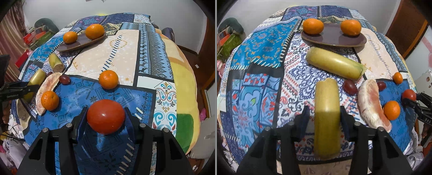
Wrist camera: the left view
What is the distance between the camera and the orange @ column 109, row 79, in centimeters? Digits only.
13.3
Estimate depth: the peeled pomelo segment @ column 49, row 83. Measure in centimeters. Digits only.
15.8
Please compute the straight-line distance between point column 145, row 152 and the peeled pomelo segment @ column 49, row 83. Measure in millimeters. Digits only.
203
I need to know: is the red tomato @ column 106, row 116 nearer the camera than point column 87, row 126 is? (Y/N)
Y
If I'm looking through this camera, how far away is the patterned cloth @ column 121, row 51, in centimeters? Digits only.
19.9
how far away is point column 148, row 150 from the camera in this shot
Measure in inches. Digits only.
1.7
